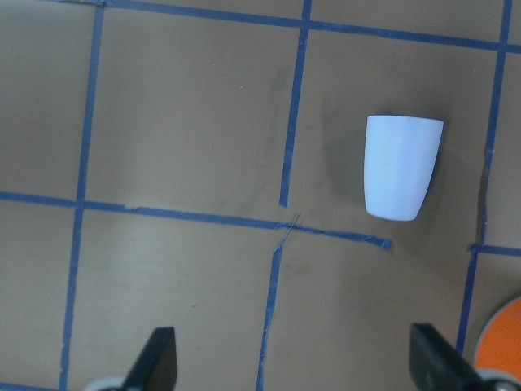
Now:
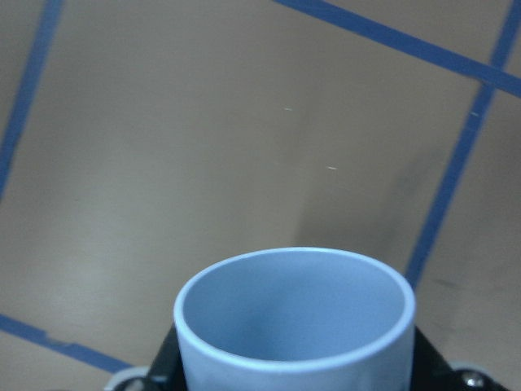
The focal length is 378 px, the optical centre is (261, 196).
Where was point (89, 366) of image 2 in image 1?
[149, 216]
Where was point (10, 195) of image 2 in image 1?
[91, 142]
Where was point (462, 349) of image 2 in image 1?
[326, 159]
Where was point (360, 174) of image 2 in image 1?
[253, 87]
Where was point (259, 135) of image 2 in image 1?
[200, 82]
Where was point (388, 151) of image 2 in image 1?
[263, 73]
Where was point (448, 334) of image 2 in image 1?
[317, 153]
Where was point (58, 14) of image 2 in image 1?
[93, 51]
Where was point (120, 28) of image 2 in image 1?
[123, 49]
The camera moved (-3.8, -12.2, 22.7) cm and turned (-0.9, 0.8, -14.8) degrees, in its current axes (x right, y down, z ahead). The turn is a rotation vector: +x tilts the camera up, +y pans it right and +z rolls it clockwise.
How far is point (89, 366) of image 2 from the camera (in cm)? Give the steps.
Same point in image 1: (149, 216)
Lens distortion: small
Corrected for the turn = (149, 216) rotated by (0.9, -0.8, 14.8) degrees = (143, 180)
Shift in y = 180 - 366 = -186 px
Pixels from centre = 180 - 196 = -16 px
Depth = (focal length * move down - pixels from centre * move ahead) / shift = (378 * (-12.2) - (-16) * 22.7) / (-186) = (-4611.6 - (-363.2)) / (-186) = -4248.4 / (-186) = 22.8 cm
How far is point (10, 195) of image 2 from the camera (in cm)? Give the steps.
Same point in image 1: (91, 142)
Lens distortion: small
Corrected for the turn = (91, 142) rotated by (0.9, -0.8, 14.8) degrees = (105, 93)
Shift in y = 93 - 195 = -102 px
Pixels from centre = 93 - 196 = -103 px
Depth = (focal length * move down - pixels from centre * move ahead) / shift = (378 * (-12.2) - (-103) * 22.7) / (-102) = (-4611.6 - (-2338.1)) / (-102) = -2273.5 / (-102) = 22.3 cm
